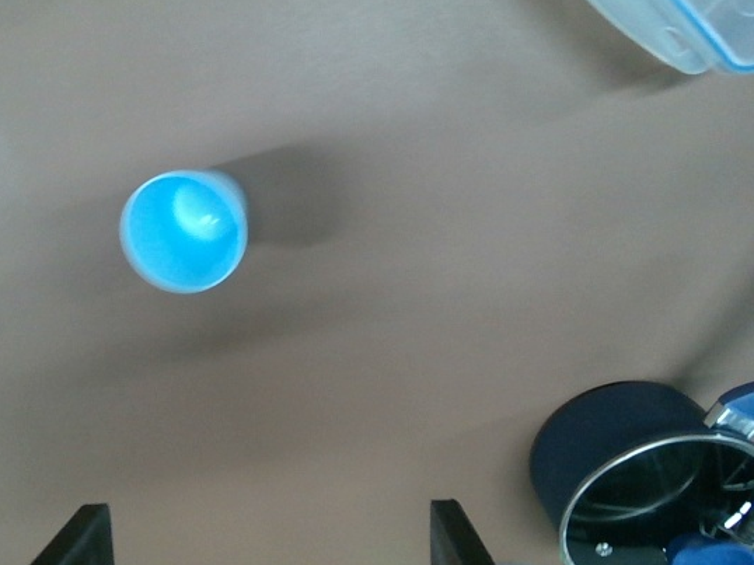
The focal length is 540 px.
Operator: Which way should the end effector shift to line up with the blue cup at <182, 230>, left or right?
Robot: left
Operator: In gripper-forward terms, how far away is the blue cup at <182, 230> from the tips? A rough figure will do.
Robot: 262 mm
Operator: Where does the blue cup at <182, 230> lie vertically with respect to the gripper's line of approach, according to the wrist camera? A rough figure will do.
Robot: up by 91 mm
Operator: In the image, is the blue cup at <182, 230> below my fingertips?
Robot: no
